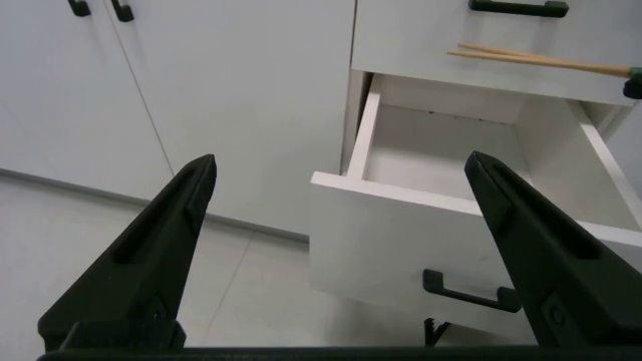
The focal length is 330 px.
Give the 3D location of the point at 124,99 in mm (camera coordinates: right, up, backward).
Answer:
(-375, 168, -637)

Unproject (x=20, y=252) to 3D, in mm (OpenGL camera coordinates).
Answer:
(-777, -172, -861)

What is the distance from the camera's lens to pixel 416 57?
45.5cm

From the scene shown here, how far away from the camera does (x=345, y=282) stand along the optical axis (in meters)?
0.434

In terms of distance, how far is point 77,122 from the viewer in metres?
0.716

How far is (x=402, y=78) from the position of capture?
2.207 feet

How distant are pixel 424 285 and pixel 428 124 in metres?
0.404

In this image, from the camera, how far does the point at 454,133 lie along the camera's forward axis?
663mm

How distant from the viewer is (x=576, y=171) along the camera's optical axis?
18.41 inches

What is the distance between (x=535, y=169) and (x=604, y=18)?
0.265m

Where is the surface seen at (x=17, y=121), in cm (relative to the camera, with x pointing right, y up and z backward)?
(-70.0, 15.1, -76.7)

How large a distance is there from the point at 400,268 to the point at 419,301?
0.076 meters

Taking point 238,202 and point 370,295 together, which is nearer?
point 370,295

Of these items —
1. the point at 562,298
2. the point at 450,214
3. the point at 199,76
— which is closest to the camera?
the point at 562,298

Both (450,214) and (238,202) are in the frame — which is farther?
(238,202)

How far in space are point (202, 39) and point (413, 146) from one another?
41.2 cm

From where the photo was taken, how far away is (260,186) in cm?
69.9

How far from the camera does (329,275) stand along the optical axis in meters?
0.430

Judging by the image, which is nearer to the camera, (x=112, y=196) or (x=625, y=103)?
(x=625, y=103)

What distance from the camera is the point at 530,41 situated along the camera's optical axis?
0.411 m

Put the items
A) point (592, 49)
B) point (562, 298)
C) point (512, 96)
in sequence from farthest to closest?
point (512, 96)
point (592, 49)
point (562, 298)

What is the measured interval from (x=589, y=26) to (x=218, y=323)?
0.821 m

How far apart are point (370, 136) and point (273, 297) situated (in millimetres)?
504
